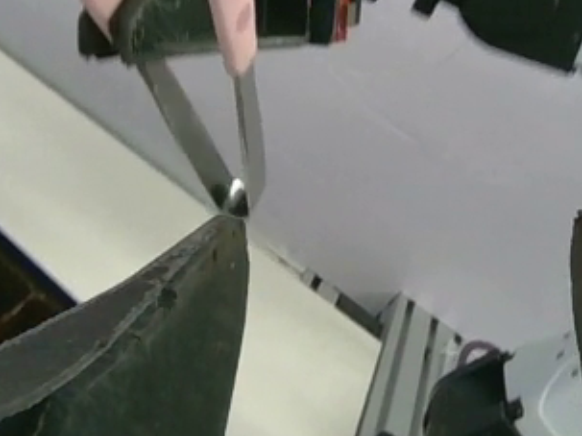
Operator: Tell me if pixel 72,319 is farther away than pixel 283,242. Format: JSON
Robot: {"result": false}
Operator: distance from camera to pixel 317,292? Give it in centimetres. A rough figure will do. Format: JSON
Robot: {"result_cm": 80}
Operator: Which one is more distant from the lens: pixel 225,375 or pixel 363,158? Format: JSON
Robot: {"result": "pixel 363,158"}
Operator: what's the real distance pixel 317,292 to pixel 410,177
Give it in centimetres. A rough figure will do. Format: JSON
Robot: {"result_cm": 14}
